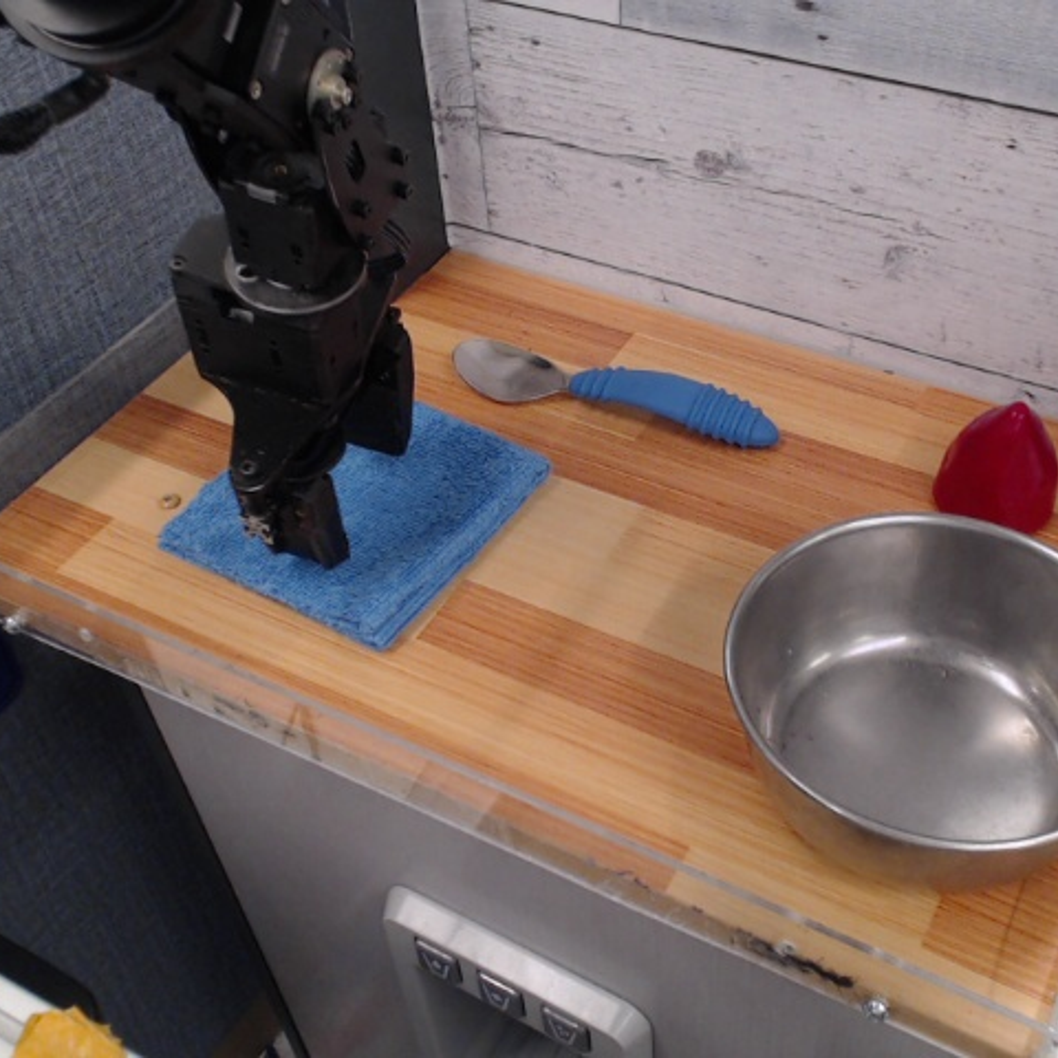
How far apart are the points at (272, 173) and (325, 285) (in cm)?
3.5
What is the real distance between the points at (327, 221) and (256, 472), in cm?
7.9
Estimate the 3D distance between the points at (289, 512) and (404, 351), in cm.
7.3
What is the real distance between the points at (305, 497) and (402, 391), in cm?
7.0
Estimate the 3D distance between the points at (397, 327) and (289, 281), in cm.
7.8
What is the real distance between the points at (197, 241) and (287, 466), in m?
0.071
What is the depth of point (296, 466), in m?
0.416
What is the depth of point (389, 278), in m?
0.451
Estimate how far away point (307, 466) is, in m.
0.423
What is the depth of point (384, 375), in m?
0.457
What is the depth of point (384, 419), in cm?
47.9
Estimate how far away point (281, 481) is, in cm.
41.0
